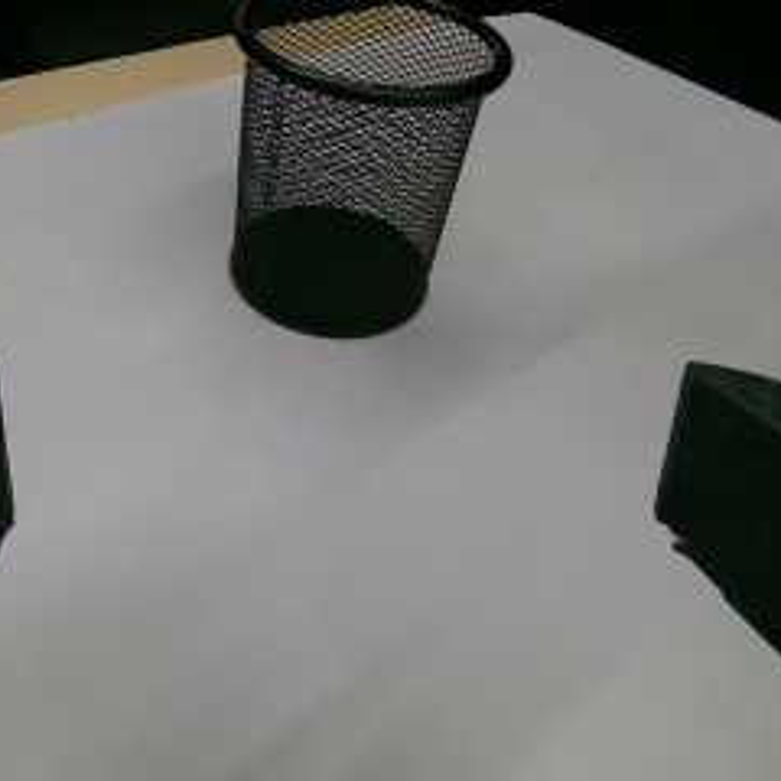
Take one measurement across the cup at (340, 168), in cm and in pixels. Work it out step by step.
True size ~ 7.6 cm
Endpoints: (240, 167), (461, 170)
Size in the image = sqrt((461 - 240)**2 + (170 - 167)**2) = 221 px
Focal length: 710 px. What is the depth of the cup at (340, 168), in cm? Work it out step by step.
Distance from the camera = focal length * true size / size in the image = 710 * 7.6 / 221 = 24.4 cm
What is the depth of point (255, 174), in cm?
24.4
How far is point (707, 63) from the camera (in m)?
0.622
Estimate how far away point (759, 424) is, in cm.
7.4
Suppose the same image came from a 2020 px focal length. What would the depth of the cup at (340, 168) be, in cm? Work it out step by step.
Distance from the camera = focal length * true size / size in the image = 2020 * 7.6 / 221 = 69.5 cm
